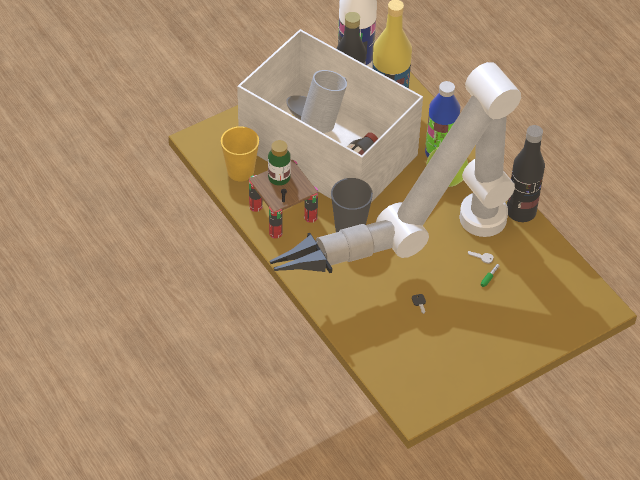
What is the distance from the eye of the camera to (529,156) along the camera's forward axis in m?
3.315

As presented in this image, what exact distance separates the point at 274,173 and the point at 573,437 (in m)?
1.159

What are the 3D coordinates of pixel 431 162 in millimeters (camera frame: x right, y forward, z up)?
(202, 3201, 141)

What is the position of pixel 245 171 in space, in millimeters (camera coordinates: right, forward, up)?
(-146, 3468, 135)

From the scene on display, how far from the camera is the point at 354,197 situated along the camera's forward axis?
3391 mm

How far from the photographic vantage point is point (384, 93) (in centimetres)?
348.0

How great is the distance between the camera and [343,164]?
3367 millimetres

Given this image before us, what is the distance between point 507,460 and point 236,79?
136.9cm

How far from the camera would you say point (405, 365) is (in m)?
3.225

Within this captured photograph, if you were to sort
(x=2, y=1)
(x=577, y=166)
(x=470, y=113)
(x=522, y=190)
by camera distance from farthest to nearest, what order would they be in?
(x=2, y=1), (x=577, y=166), (x=522, y=190), (x=470, y=113)

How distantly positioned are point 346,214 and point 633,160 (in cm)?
153.5

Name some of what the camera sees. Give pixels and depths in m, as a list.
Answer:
- mug (324, 100): 3.397 m

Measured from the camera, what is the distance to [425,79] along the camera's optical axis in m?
4.812

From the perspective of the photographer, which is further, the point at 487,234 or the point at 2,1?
the point at 2,1

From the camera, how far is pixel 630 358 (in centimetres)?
424.2

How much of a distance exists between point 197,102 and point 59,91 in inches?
14.75

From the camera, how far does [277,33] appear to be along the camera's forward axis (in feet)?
16.117

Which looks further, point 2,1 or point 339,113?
point 2,1
